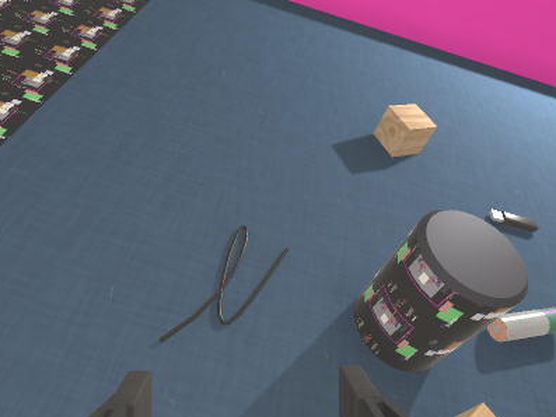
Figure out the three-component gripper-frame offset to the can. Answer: right by 5 in, up by 0 in and forward by 4 in
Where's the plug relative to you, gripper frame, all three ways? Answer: right by 12 in, up by 1 in and forward by 12 in
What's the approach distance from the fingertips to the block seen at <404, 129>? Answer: about 13 in
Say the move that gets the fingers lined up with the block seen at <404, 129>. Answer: right by 7 in and up by 5 in
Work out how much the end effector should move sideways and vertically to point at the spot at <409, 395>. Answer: right by 5 in and down by 3 in
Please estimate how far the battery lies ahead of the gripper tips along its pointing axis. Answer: about 8 in
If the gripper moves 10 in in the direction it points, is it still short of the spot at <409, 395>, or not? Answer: no
